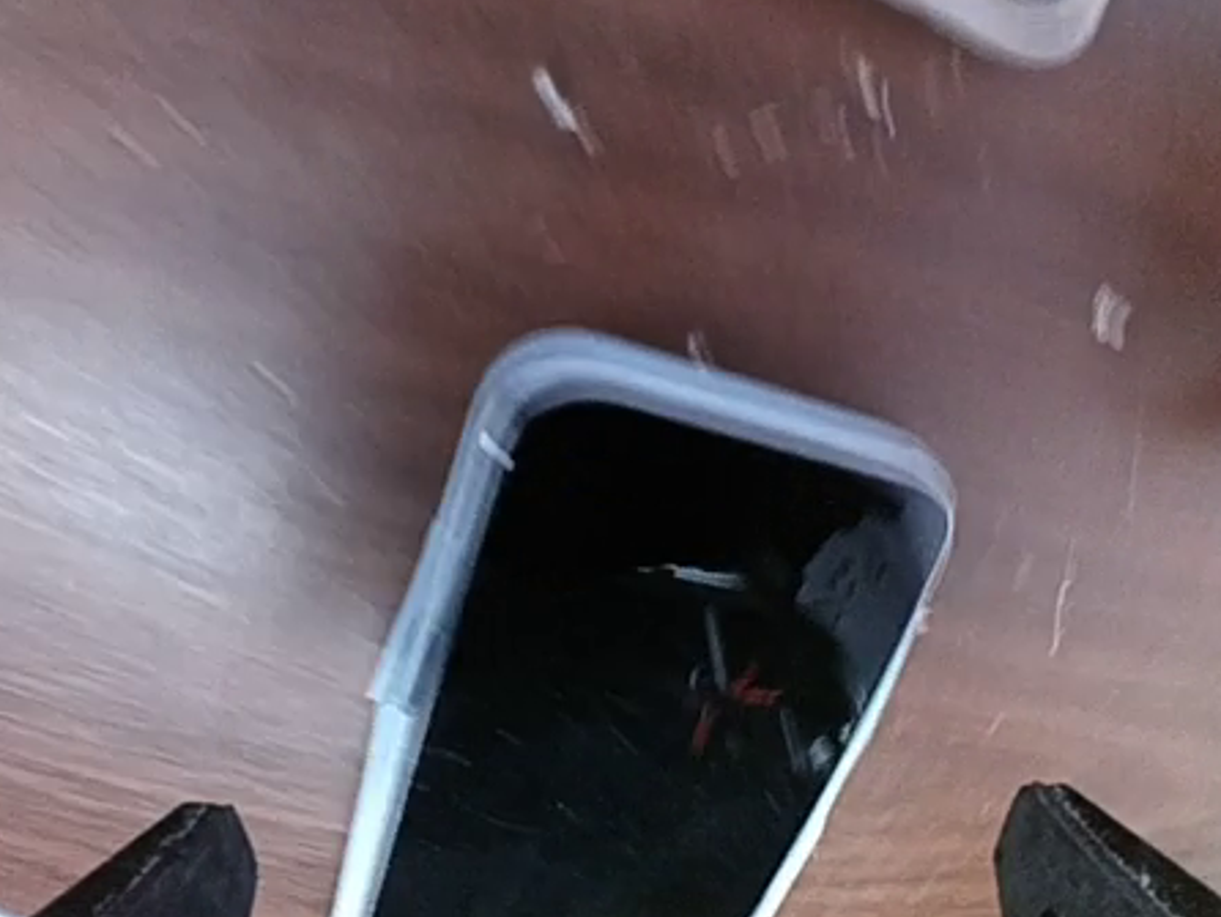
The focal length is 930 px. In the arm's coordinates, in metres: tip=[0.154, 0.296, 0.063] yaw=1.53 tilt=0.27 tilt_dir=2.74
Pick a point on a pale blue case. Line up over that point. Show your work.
Pale blue case: at (652, 702)
Going straight down, the gripper lands at: (592, 677)
Error right in the picture ≈ 0.009 m
Error up in the picture ≈ -0.006 m
Picture right, in the arm's axes = (cos(yaw), sin(yaw)) = (cos(1.53), sin(1.53)) = (0.041, 0.999)
Picture up, in the arm's axes = (-sin(yaw), cos(yaw)) = (-0.999, 0.041)
Move = error right * picture right + error up * picture up = 0.009 * (0.041, 0.999) + (-0.006) * (-0.999, 0.041) = (0.006, 0.009) m
Target = tip + move = (0.154, 0.296) + (0.006, 0.009) = (0.160, 0.305) m
Distance to move = sqrt(0.006^2 + 0.009^2) = 0.011 m
Lined up already (within 0.02 m)? 0.011 < 0.02, so yes
